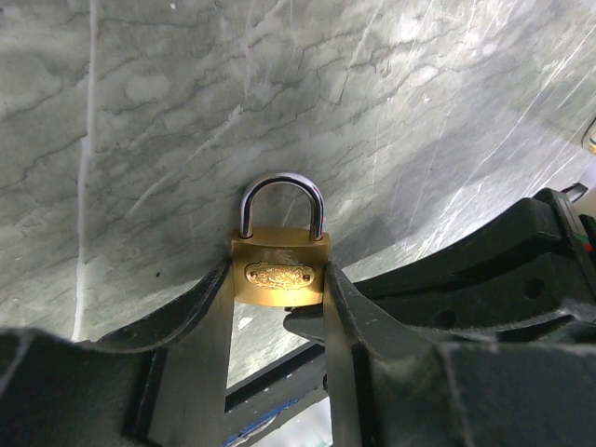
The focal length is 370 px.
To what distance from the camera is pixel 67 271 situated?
4.30 inches

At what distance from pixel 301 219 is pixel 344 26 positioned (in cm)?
7.7

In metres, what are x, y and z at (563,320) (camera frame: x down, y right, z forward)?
(0.030, 0.083, 0.112)

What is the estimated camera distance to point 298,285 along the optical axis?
0.470ft

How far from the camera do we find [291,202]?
148mm

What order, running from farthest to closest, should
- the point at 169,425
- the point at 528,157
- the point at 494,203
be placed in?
1. the point at 494,203
2. the point at 528,157
3. the point at 169,425

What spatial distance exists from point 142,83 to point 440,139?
14.5 centimetres

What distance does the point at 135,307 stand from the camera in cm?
13.7

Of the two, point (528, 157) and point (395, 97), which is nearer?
point (395, 97)

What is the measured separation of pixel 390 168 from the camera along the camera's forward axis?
0.172 m

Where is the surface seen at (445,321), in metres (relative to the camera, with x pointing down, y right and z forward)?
(0.037, 0.057, 0.140)

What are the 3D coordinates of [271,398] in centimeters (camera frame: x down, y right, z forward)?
(14.2, -2.1, 29.8)

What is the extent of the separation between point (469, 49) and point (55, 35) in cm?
14.5

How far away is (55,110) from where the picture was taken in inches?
3.14

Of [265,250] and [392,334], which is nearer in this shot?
[392,334]

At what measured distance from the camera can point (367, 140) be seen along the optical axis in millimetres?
149

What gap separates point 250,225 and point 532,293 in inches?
3.87

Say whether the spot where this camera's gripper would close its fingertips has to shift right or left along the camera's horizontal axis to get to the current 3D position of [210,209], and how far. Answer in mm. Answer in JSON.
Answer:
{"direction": "left", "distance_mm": 24}

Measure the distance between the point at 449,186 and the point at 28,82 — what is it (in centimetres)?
21.2

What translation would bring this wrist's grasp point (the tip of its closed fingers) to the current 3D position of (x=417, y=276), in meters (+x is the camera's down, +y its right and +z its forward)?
(0.004, 0.058, 0.009)

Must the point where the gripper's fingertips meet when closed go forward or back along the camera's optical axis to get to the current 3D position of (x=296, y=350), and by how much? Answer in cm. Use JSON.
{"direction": "forward", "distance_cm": 12.7}

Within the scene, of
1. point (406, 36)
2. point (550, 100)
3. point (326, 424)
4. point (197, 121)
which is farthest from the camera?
point (326, 424)

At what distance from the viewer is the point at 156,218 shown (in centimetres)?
11.5

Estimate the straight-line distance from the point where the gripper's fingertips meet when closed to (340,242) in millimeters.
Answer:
53

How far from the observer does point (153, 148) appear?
99 millimetres

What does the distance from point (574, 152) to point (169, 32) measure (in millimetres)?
380

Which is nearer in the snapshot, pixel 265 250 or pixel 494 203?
pixel 265 250
